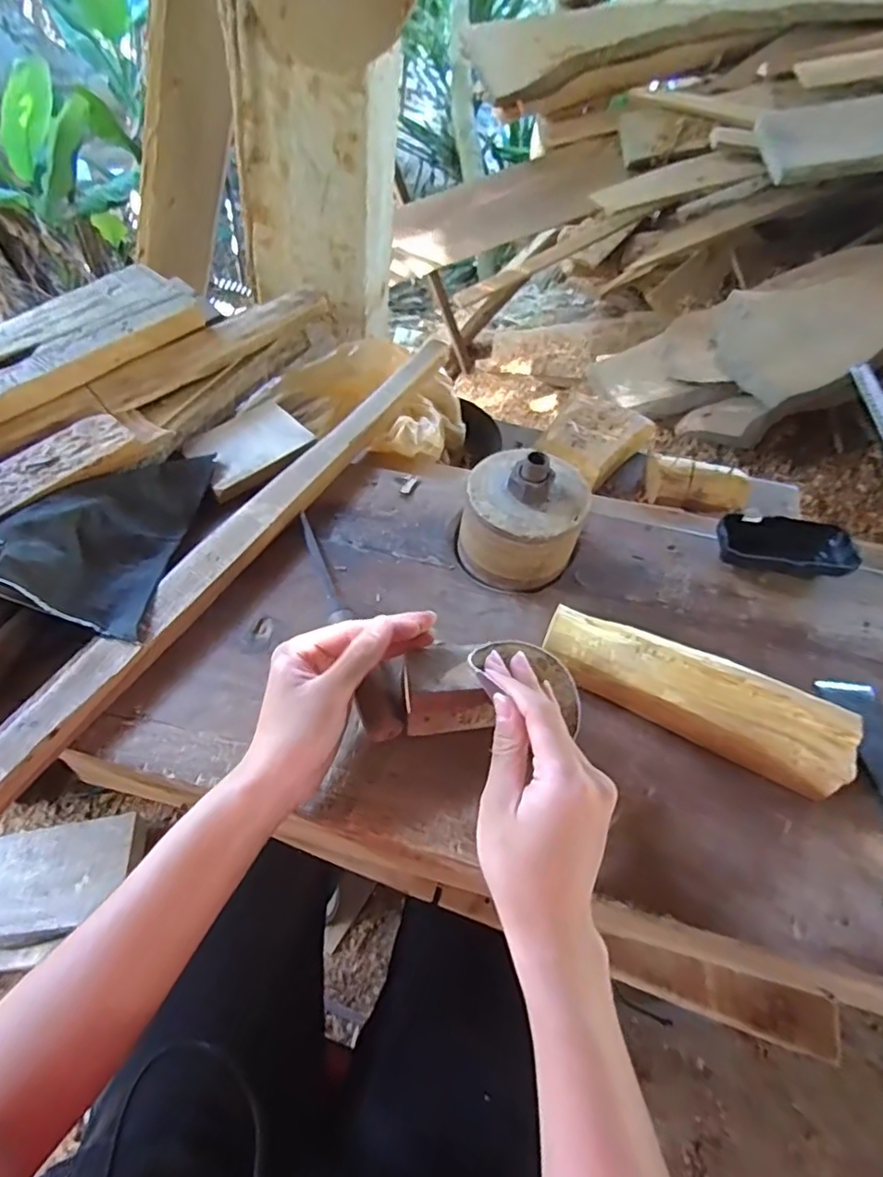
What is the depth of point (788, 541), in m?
0.50
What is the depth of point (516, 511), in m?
0.45
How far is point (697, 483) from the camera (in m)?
0.66
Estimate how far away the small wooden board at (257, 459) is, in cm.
60.3
